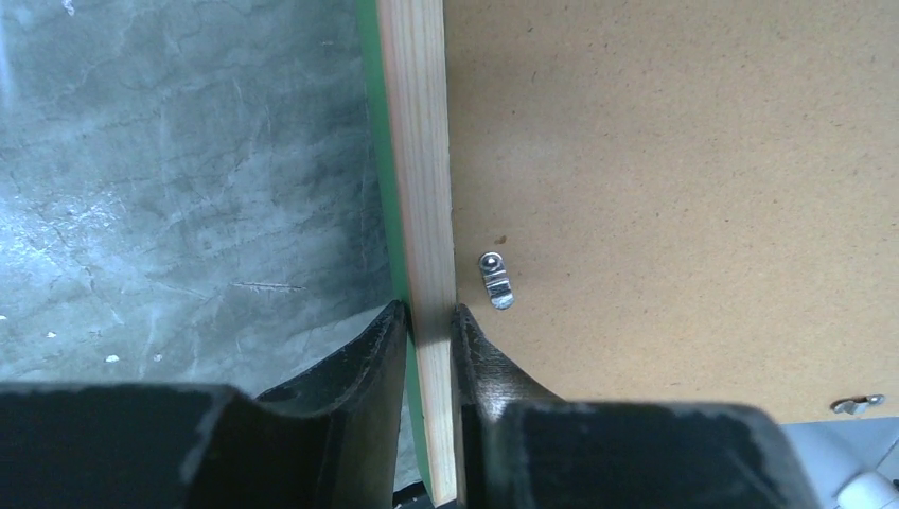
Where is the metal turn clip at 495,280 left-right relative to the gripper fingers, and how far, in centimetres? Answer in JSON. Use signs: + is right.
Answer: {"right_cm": 2.4}
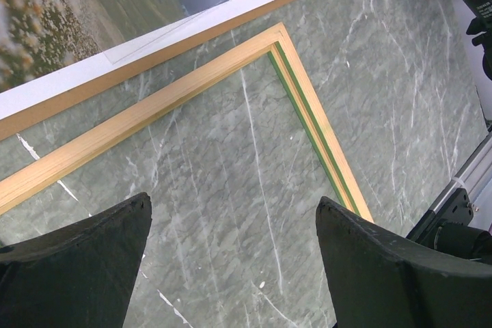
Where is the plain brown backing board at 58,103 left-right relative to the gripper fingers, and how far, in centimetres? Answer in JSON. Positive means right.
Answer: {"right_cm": -14.3}
